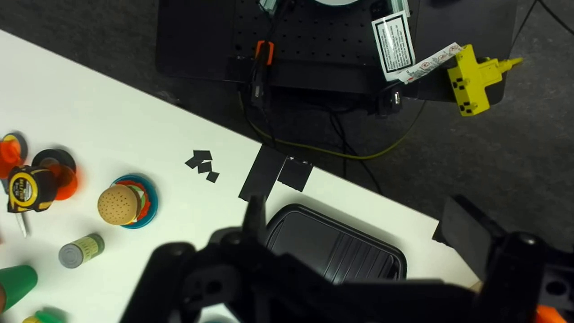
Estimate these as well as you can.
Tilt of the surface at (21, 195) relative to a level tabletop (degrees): 8°
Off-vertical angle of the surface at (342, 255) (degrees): 88°
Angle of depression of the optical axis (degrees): 85°
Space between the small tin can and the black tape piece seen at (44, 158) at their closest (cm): 11.9 centimetres
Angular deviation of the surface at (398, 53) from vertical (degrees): 75°
